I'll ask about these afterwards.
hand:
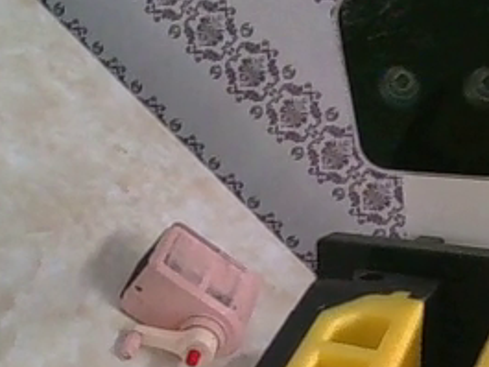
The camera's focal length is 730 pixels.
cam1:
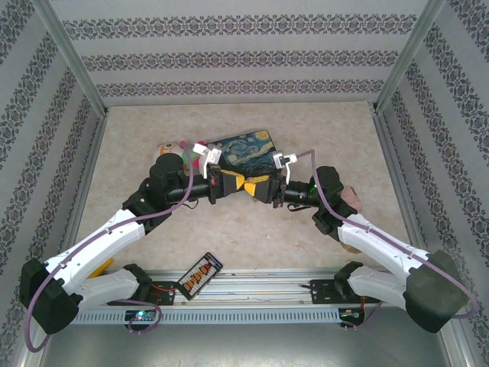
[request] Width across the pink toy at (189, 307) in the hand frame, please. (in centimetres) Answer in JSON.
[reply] {"answer_cm": 9.0}
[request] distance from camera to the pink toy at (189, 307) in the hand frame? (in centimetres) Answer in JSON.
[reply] {"answer_cm": 49.8}
